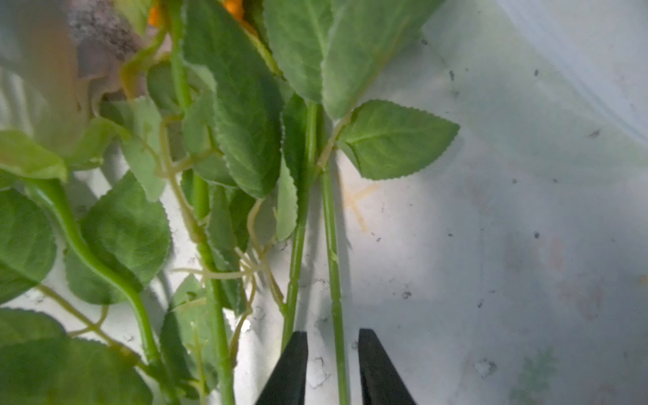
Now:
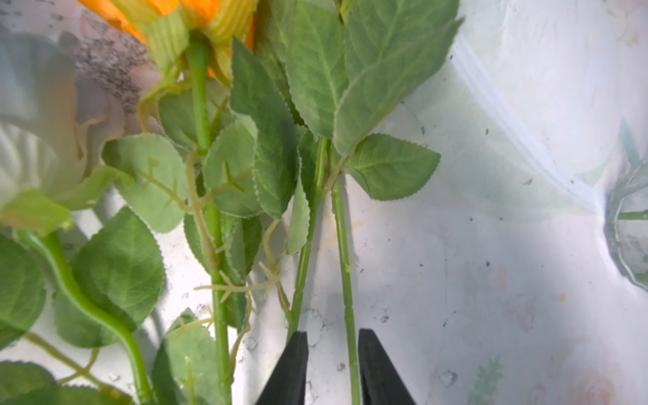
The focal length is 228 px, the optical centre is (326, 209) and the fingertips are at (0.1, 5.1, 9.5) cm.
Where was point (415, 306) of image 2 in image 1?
[443, 283]
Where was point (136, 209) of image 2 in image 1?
[135, 172]
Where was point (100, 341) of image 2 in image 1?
[109, 299]
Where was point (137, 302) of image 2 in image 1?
[143, 263]
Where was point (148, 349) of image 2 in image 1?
[157, 313]
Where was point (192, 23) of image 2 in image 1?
out of view
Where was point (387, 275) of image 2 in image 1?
[409, 245]
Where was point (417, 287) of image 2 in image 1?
[445, 261]
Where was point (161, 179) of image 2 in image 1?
[152, 144]
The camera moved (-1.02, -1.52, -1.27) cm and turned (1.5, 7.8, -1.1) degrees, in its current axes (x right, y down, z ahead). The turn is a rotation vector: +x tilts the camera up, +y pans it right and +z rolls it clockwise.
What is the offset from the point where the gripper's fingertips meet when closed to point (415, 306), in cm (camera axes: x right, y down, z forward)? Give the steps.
Match in image 1: (443, 283)
Lens distortion: small, but non-square pixels can throw off triangulation
Estimated depth ≈ 14.1 cm
Right of the camera ≈ 5.5 cm
Down from the camera ≈ 5.6 cm
From the fingertips = (right, down, depth) - fingertips = (5.5, 5.6, 14.1) - (0.1, 5.1, 9.5) = (5.4, 0.5, 4.6) cm
Is that point where the fingertips would close? no
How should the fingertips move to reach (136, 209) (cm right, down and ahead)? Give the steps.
Match in image 1: (135, 172)
Lens distortion: small
Without the rotation = (135, 172) rotated by (-1.5, -7.8, 1.1) degrees = (77, 169)
Parallax in x = 77 - 136 = -59 px
Pixels from centre = 77 - 326 = -249 px
Depth = (focal length × move right - pixels from centre × move ahead) / parallax = (228 × (-1.02) - (-249) × (-1.27)) / (-59) = (-232.56 - 316.23) / (-59) = -548.79 / (-59) = 9.3 cm
Right of the camera = (x - centre x) × depth / focal length = (136 - 326) × 9.3 / 228 = -7.8 cm
Down from the camera = (y - centre y) × depth / focal length = (209 - 209) × 9.3 / 228 = 0.0 cm
From the fingertips = (right, down, depth) - fingertips = (-7.8, 0.0, 9.3) - (0.1, 5.1, 9.5) = (-7.9, -5.1, -0.2) cm
Is that point where the fingertips would close? no
